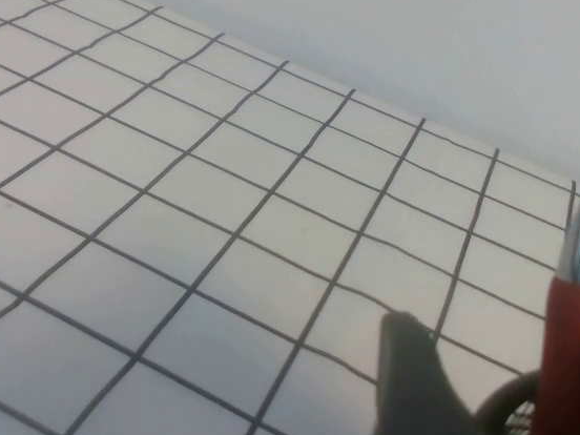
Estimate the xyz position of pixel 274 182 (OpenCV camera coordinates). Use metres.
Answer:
(-0.007, -0.017, 0.310)

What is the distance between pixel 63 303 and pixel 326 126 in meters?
0.189

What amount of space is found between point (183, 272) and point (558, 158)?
0.255 meters

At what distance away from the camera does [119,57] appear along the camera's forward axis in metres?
0.363

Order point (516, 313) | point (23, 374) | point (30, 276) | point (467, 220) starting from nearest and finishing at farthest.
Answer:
point (23, 374) < point (30, 276) < point (516, 313) < point (467, 220)

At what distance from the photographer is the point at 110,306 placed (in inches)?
8.98

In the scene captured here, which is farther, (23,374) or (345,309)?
(345,309)

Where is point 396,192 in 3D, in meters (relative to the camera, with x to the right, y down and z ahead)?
(0.055, -0.013, 0.329)

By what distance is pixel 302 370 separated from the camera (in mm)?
227

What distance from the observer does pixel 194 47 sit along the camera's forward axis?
393 mm

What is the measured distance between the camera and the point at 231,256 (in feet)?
0.863

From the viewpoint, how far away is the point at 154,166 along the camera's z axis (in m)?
0.296

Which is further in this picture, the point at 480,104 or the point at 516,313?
the point at 480,104

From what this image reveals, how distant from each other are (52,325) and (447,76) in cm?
27.5

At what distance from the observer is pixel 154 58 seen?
1.218ft

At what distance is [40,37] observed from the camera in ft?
1.177

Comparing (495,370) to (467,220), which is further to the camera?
(467,220)

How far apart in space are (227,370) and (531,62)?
256mm

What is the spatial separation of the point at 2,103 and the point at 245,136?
0.389 ft

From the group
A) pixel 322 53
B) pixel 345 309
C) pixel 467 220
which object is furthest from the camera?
pixel 322 53

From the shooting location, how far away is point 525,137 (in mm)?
393

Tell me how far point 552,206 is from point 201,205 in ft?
0.659

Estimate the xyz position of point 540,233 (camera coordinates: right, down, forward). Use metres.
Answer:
(0.130, 0.009, 0.338)
